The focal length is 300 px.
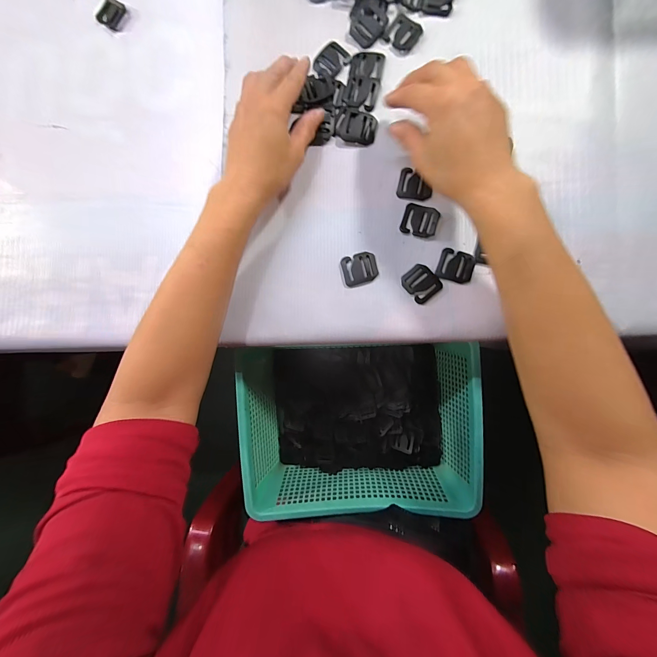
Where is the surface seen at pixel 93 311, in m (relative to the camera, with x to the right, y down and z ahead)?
(-0.267, -0.019, 0.345)

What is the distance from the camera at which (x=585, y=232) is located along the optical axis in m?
0.29

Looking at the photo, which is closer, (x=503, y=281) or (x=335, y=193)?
(x=503, y=281)

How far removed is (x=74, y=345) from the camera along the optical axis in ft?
1.13

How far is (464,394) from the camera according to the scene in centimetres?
39.3

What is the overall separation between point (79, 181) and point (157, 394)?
0.936 ft

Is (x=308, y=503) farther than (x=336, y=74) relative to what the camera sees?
Yes

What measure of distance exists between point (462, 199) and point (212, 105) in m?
0.29

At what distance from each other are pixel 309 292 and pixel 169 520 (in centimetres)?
21.9

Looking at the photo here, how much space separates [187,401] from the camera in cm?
27.2

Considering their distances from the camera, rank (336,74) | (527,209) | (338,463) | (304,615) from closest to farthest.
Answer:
(304,615) < (527,209) < (336,74) < (338,463)

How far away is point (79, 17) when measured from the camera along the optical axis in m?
0.35

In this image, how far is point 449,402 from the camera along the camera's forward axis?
1.401 ft

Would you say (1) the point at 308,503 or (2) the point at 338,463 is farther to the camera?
(2) the point at 338,463

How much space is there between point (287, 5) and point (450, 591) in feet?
1.82

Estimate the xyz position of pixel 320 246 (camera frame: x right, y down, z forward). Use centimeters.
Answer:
(-0.8, -8.6, 31.7)

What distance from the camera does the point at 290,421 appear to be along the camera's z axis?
468mm

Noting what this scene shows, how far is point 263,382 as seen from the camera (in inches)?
17.87

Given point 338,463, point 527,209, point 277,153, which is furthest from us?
point 338,463

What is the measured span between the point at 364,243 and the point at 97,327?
31.3 cm

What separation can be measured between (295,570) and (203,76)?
0.48 metres

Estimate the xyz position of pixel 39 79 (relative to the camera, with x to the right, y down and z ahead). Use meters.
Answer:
(-0.343, -0.296, 0.360)

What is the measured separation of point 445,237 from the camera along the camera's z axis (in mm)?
301
